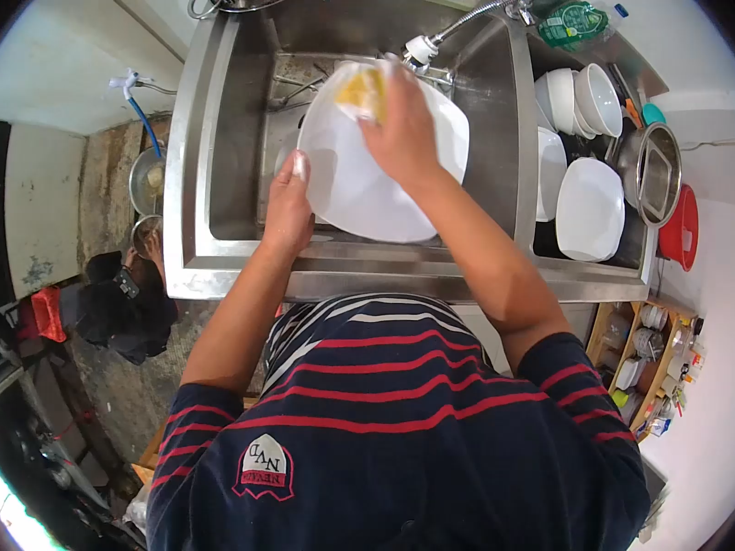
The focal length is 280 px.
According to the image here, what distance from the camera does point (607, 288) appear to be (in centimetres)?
49.1

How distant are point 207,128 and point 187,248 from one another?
18.7cm

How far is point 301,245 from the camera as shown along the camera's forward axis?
1.163 ft

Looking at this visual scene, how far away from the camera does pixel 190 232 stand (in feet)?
1.170

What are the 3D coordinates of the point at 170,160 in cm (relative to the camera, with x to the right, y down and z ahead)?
(-29.3, -17.4, 32.0)

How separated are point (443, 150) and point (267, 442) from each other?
16.27 inches

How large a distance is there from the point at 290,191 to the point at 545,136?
579 mm

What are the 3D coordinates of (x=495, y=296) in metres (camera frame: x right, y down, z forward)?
(0.152, 0.024, 0.311)

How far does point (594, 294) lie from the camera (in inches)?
19.19

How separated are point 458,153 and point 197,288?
43.9 centimetres

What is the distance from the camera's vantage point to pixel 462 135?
0.362 metres

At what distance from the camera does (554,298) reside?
11.36 inches

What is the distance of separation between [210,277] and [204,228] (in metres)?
0.074

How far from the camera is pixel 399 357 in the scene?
10.22 inches

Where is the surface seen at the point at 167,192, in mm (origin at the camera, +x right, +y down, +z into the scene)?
(-295, -126, 329)

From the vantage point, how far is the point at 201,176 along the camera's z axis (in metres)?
0.353

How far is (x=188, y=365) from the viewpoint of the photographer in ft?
1.000
